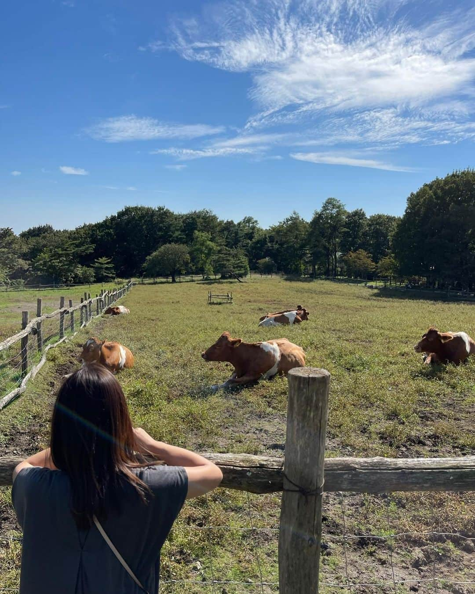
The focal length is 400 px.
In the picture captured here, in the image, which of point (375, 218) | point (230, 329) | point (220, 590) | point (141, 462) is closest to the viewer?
point (141, 462)

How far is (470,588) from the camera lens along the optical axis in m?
3.16

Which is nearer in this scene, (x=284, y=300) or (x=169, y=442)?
(x=169, y=442)

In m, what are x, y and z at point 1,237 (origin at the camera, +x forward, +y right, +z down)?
(54.06, -31.57, -7.99)

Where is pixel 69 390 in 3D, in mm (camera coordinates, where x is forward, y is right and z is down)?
(1480, -617, 341)

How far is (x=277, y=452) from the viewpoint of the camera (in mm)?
5246

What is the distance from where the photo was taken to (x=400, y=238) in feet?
145

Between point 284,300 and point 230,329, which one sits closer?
point 230,329

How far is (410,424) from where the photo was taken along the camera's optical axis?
598 cm

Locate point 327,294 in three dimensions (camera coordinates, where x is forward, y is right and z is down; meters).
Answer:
(33.69, 7.48, -0.24)

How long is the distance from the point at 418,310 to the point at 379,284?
32.1 meters

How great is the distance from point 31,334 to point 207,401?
506 cm

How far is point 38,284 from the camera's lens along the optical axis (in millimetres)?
49844

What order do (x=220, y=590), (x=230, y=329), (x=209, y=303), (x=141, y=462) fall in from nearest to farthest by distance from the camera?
1. (x=141, y=462)
2. (x=220, y=590)
3. (x=230, y=329)
4. (x=209, y=303)

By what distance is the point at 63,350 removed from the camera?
35.1 ft

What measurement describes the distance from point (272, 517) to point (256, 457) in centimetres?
216

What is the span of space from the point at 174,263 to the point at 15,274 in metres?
20.0

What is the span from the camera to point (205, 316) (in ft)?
58.5

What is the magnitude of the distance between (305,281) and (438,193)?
18867mm

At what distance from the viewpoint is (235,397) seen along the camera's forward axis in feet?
24.5

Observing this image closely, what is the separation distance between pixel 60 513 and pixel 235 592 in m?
2.32

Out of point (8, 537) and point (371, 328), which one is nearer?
point (8, 537)

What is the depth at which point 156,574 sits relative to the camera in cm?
164
